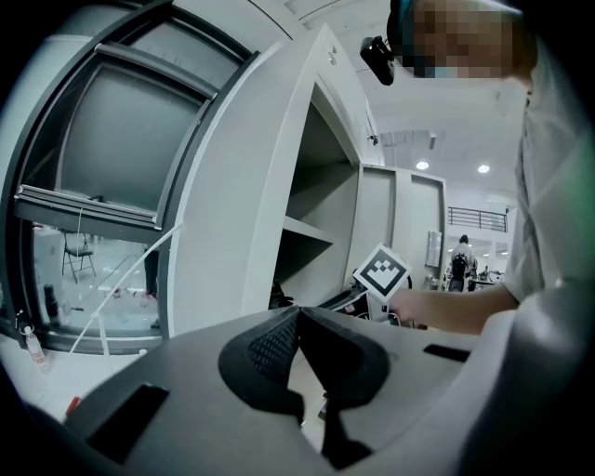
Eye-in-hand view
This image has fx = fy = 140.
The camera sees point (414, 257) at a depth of 29 centimeters.
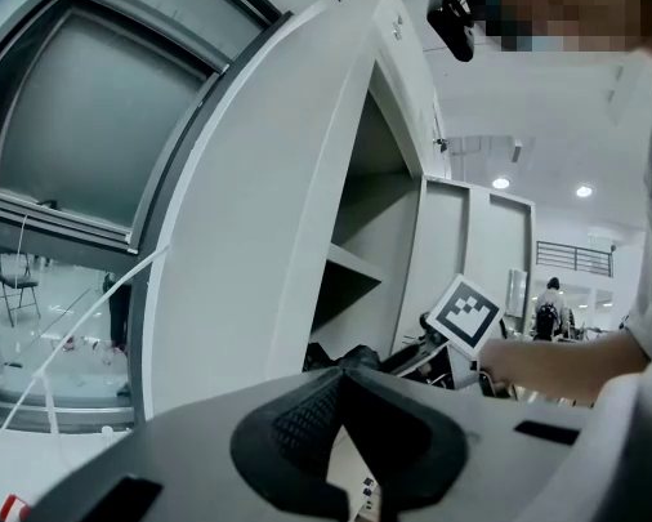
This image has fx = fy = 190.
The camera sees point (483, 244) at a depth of 30 centimeters.
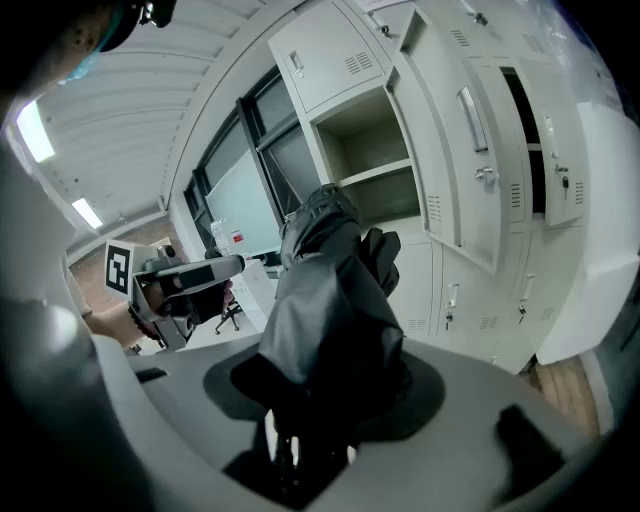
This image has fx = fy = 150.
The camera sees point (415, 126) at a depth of 25 centimeters.
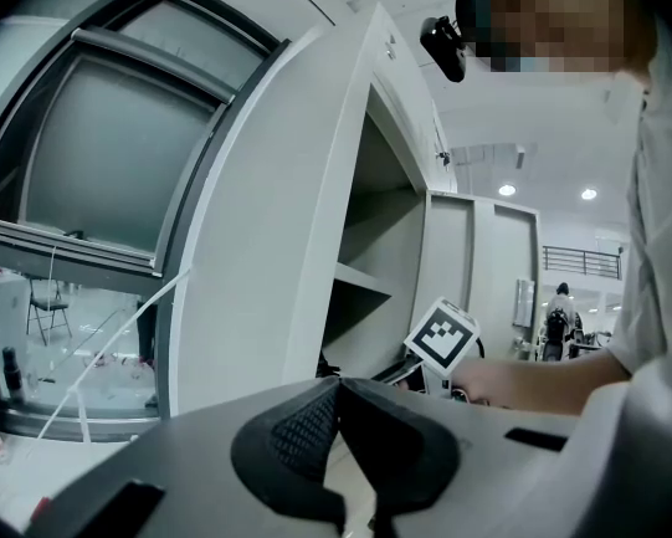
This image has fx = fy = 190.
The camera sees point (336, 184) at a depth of 13 centimeters.
